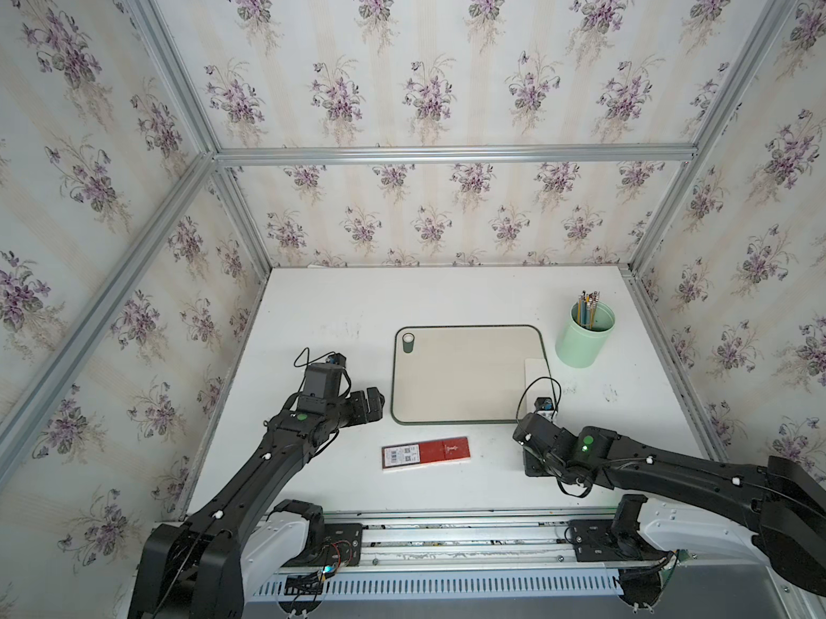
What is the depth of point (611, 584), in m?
0.712
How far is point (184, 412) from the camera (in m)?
0.872
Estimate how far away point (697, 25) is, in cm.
79.2
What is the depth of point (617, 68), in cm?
85.0
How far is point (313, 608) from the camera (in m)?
0.684
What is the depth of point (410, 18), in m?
0.783
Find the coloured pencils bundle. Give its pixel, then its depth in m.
(587, 302), 0.907 m
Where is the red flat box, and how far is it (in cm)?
(435, 452), 84.8 cm
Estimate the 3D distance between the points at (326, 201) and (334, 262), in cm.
21.7
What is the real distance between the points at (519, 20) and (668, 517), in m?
0.942
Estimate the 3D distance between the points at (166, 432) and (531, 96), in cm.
109.0
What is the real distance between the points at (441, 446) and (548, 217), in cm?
71.6
